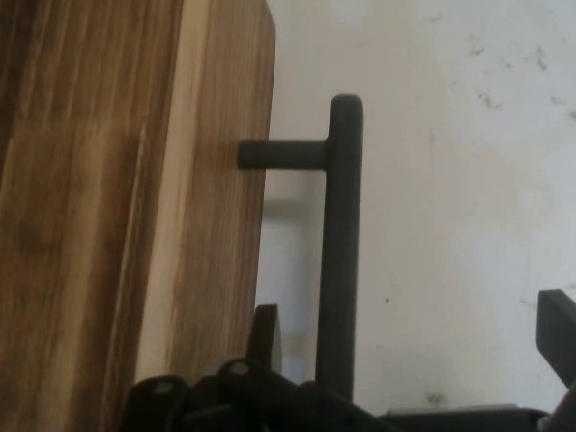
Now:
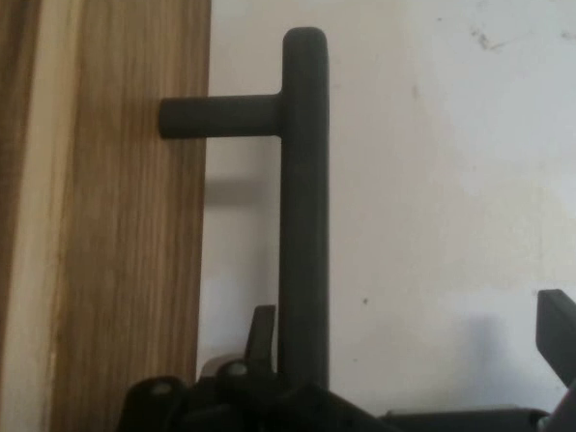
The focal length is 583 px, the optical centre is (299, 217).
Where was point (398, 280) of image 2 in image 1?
[412, 286]
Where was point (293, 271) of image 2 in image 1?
[330, 269]
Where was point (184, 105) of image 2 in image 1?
[256, 146]
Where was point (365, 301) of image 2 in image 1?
[387, 300]
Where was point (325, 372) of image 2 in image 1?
[350, 343]
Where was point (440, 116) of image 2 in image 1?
[451, 159]
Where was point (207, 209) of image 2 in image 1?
[264, 222]
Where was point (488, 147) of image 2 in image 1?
[488, 185]
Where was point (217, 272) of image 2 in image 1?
[270, 273]
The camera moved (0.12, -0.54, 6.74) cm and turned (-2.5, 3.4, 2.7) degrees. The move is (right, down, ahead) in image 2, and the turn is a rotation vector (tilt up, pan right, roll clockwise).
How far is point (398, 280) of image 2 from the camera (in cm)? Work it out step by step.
In image 1: (412, 286)
Lens distortion: small
Corrected for the turn = (412, 286) rotated by (2.5, -3.4, -2.7) degrees = (379, 255)
Disparity in y = 255 - 280 = -25 px
Pixels from centre = 255 - 217 = 38 px
Depth = (focal length * move down - pixels from centre * move ahead) / disparity = (583 * (-0.54) - 38 * 6.74) / (-25) = (-314.82 - 256.12) / (-25) = -570.94 / (-25) = 22.8 cm
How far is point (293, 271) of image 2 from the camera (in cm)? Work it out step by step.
In image 1: (330, 269)
Lens distortion: small
Corrected for the turn = (330, 269) rotated by (2.5, -3.4, -2.7) degrees = (297, 243)
Disparity in y = 243 - 271 = -28 px
Pixels from centre = 243 - 217 = 26 px
Depth = (focal length * move down - pixels from centre * move ahead) / disparity = (583 * (-0.54) - 26 * 6.74) / (-28) = (-314.82 - 175.24) / (-28) = -490.06 / (-28) = 17.5 cm
